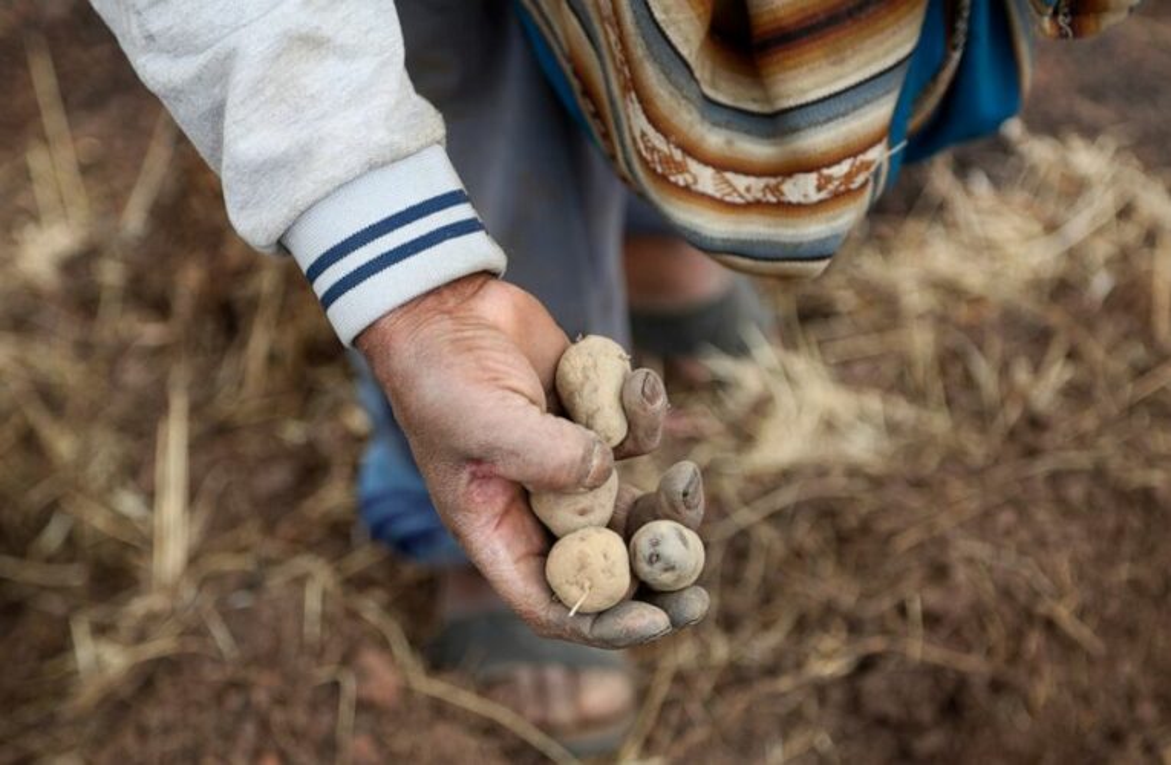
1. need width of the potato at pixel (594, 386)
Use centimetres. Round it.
approx. 3 centimetres
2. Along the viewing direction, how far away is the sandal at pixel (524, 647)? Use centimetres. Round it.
approx. 123 centimetres
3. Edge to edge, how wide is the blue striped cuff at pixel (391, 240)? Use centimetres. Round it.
approx. 8 centimetres
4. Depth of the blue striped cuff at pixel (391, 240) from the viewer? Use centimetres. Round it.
approx. 83 centimetres
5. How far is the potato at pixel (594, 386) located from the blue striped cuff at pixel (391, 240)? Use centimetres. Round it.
approx. 11 centimetres
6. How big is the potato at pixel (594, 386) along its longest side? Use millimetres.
approx. 50 millimetres
